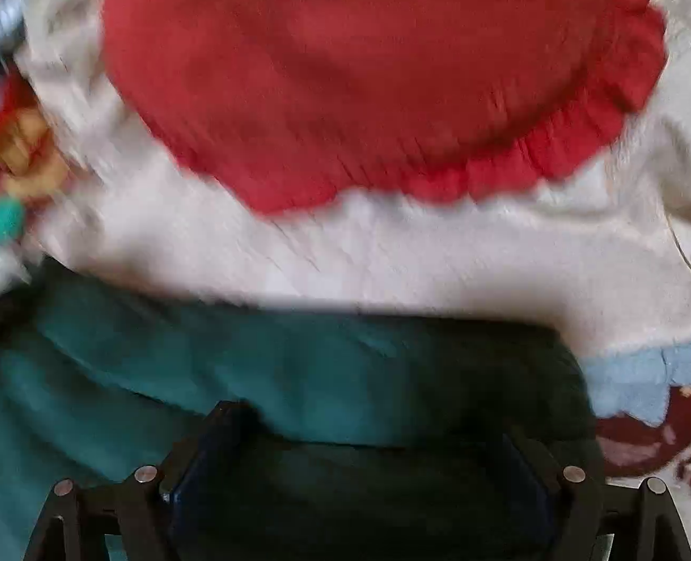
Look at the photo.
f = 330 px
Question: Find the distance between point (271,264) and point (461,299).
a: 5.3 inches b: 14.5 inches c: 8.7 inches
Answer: a

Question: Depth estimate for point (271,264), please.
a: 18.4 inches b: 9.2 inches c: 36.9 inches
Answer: b

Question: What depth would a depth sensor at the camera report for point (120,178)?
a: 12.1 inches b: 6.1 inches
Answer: a

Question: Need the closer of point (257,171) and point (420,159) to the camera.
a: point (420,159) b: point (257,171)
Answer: a

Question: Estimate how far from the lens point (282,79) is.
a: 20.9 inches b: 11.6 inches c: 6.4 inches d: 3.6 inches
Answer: c

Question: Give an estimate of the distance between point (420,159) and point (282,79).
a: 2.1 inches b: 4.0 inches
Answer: b

